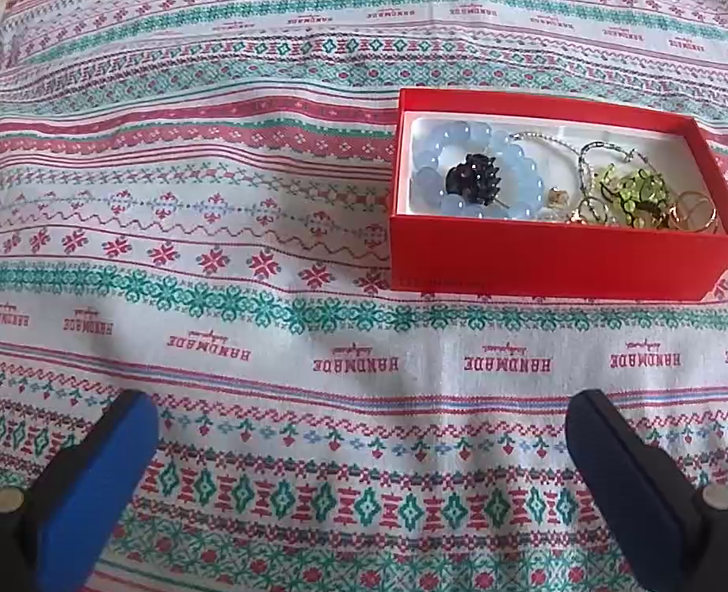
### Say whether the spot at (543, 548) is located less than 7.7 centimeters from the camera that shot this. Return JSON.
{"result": false}

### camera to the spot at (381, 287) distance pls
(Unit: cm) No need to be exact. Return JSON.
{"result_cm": 24}

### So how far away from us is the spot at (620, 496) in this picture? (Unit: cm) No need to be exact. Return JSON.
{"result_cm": 8}

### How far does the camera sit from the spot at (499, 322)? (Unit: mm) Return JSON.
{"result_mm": 220}

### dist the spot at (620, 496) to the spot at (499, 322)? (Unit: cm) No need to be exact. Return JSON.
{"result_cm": 15}

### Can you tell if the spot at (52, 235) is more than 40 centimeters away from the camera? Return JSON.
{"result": false}

